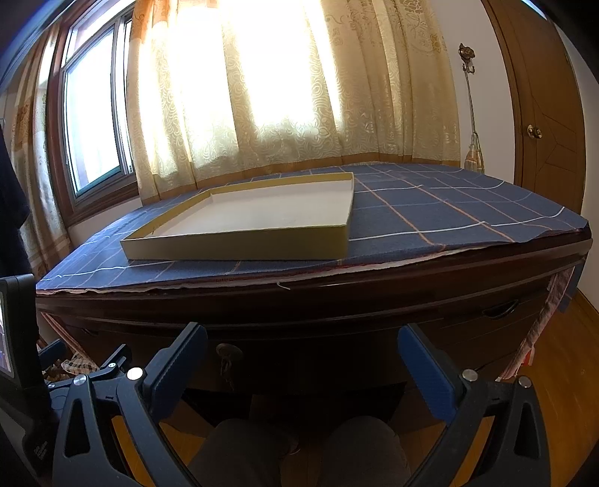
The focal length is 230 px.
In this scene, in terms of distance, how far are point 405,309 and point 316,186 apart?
1.005 ft

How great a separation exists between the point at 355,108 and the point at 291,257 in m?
0.591

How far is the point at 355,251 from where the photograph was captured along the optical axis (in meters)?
0.187

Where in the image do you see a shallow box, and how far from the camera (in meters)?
(240,247), 0.193 meters

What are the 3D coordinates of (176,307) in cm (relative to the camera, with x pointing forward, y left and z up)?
(19.4, 12.1, -4.8)

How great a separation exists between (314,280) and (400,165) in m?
0.596

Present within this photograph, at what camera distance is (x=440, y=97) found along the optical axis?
49.5cm

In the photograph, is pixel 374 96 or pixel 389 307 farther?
pixel 374 96

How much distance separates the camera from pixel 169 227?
1.087 feet

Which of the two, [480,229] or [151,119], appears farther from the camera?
[151,119]

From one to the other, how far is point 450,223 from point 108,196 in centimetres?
118.9

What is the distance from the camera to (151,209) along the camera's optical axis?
61.1cm

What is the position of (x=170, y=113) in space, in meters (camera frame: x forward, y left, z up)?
(0.551, 0.427, 0.468)

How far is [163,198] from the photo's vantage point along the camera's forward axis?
2.395 feet

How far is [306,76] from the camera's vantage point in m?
0.506

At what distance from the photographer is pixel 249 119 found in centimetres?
58.7

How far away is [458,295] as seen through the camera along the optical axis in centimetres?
17.7
